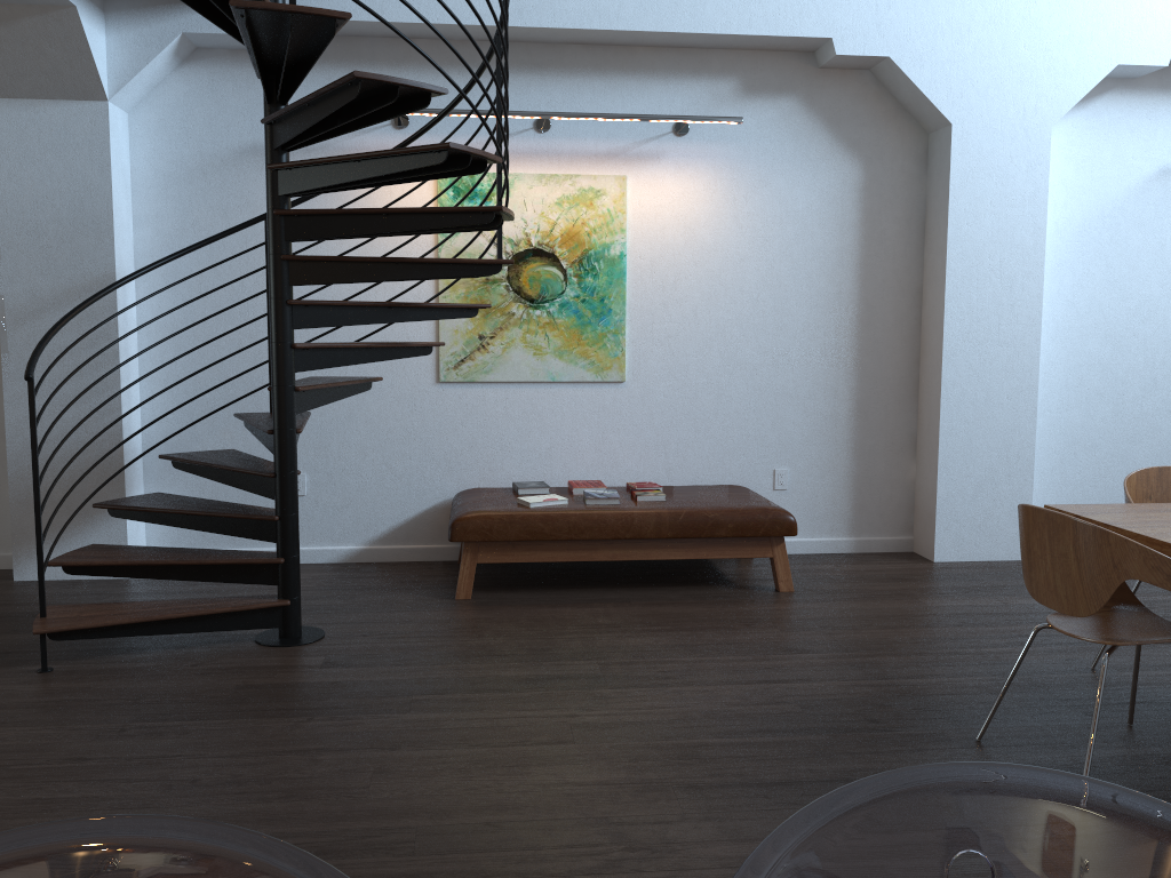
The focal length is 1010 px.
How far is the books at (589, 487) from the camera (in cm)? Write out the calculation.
Edges: (567, 487), (606, 487)
Real size: about 22.0 cm
Apparent size = 606 - 567 = 39 px
Distance from the camera = focal length * real size / apparent size = 1010 * 22.0 / 39 = 569.7 cm
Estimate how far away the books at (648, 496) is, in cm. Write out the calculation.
Edges: (632, 496), (665, 495)
Real size: about 18.4 cm
Apparent size = sqrt((665 - 632)^2 + (496 - 495)^2) = 33 px
Distance from the camera = focal length * real size / apparent size = 1010 * 18.4 / 33 = 563.2 cm
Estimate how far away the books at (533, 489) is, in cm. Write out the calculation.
Edges: (512, 489), (549, 487)
Real size: about 20.8 cm
Apparent size = sqrt((549 - 512)^2 + (489 - 487)^2) = 37 px
Distance from the camera = focal length * real size / apparent size = 1010 * 20.8 / 37 = 567.8 cm
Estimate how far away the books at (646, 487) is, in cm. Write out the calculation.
Edges: (626, 487), (661, 486)
Real size: about 20.4 cm
Apparent size = sqrt((661 - 626)^2 + (487 - 486)^2) = 35 px
Distance from the camera = focal length * real size / apparent size = 1010 * 20.4 / 35 = 588.7 cm
